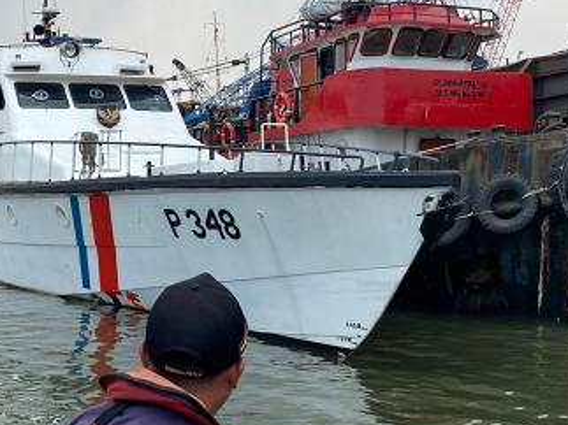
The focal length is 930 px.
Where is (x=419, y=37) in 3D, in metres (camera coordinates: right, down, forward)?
(2.59, -3.40, 18.34)

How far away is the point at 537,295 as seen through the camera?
13817 mm

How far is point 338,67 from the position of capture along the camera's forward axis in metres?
18.8

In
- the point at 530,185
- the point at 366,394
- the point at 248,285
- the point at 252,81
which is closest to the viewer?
the point at 366,394

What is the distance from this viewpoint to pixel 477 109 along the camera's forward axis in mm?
17941

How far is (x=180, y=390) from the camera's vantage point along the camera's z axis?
190 cm

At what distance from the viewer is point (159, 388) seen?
1.88 m

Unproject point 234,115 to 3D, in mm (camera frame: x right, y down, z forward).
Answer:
(-1292, -2549, 24264)

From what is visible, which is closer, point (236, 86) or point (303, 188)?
point (303, 188)

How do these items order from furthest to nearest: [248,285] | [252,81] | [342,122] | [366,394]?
[252,81], [342,122], [248,285], [366,394]

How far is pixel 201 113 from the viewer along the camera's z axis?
22142 millimetres

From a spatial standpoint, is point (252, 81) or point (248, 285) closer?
point (248, 285)

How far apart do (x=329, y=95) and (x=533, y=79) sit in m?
5.47

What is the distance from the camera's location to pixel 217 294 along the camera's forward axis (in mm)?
2033

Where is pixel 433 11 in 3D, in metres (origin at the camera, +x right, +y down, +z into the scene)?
(2.89, -3.95, 18.51)

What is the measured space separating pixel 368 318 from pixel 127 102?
704 cm

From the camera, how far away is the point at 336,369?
9.97 m

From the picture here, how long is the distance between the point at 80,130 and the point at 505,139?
6591 millimetres

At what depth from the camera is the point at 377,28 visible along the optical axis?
58.9ft

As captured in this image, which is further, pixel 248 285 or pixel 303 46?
pixel 303 46

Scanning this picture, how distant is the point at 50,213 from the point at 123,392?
38.0ft

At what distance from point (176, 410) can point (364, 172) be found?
8193 mm

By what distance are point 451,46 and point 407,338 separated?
837cm
